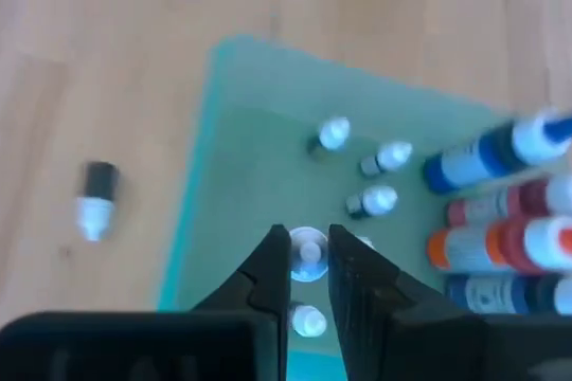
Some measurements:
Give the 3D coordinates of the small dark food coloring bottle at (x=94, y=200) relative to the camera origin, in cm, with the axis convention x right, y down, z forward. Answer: (-10.4, 0.6, 20.5)
